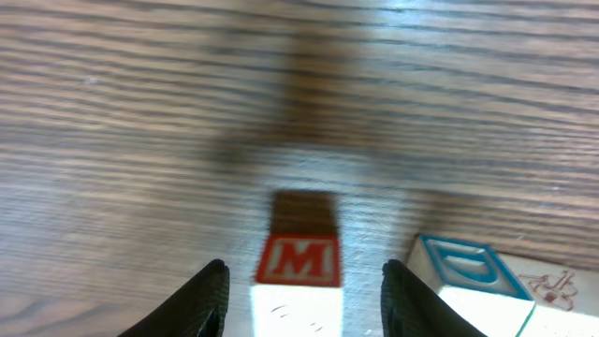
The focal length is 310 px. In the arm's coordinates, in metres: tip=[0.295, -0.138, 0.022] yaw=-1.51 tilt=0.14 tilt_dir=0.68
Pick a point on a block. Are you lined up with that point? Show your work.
Block: pixel (296, 289)
Spot straight below the gripper: (299, 262)
Offset right in the picture ≈ 0.000 m
Offset up in the picture ≈ -0.005 m
Picture right, in the arm's axes = (cos(yaw), sin(yaw)) = (cos(-1.51), sin(-1.51)) = (0.061, -0.998)
Picture up, in the arm's axes = (-sin(yaw), cos(yaw)) = (0.998, 0.061)
Move = offset right * picture right + offset up * picture up = 0.000 * (0.061, -0.998) + (-0.005) * (0.998, 0.061) = (-0.005, 0.000) m
Target = tip + move = (0.295, -0.138) + (-0.005, 0.000) = (0.290, -0.138) m
Length of the move = sqrt((-0.005)^2 + 0.000^2) = 0.005 m
Lined up (within 0.02 m)? 0.005 < 0.02, so yes
